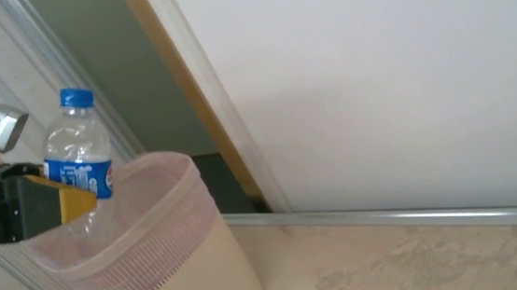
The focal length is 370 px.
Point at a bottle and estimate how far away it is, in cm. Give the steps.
Position in the image: (76, 152)
Edges: (77, 89), (77, 187)
Apparent size = 187 - 89 = 98 px
Actual size ≈ 10.1 cm
Depth = focal length · actual size / apparent size = 370 · 10.1 / 98 = 38.1 cm
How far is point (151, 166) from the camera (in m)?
0.63
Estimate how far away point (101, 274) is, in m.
0.44
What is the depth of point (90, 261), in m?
0.43
